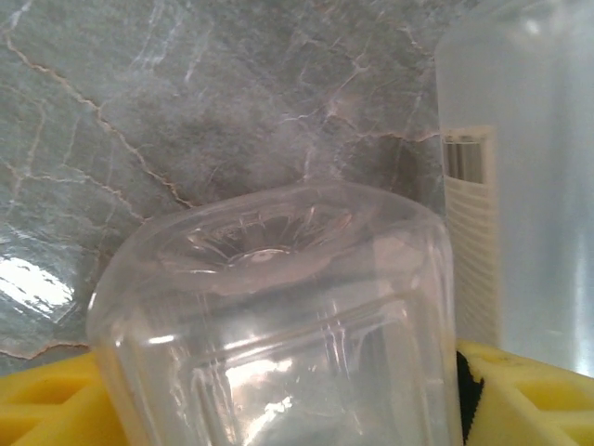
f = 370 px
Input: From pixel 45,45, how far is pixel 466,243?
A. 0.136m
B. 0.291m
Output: A
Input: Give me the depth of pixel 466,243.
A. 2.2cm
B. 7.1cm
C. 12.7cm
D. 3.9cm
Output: C
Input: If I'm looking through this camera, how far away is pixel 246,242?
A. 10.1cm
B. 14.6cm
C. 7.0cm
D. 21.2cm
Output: A
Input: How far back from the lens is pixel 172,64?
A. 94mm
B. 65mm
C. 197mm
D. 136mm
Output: A
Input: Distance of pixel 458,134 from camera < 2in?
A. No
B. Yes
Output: A
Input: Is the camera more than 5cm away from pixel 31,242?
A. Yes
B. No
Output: A
